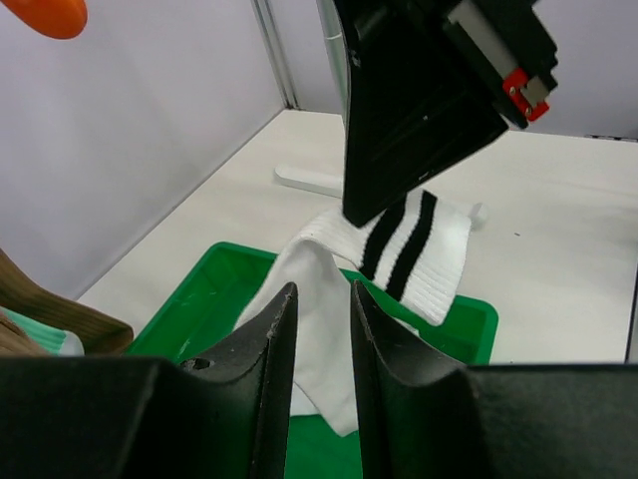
From the look of it, the spot at pixel column 94, row 250 is 65.7 cm from the camera.
The depth of the spot at pixel column 311, row 228 is 18.7 cm.
The direct distance between the spot at pixel column 277, row 361 and the spot at pixel column 94, row 250 works out to 68.0 cm.
Measured in 3D, the distance from the spot at pixel column 464, row 143 to the spot at pixel column 288, row 74 is 85.0 cm.
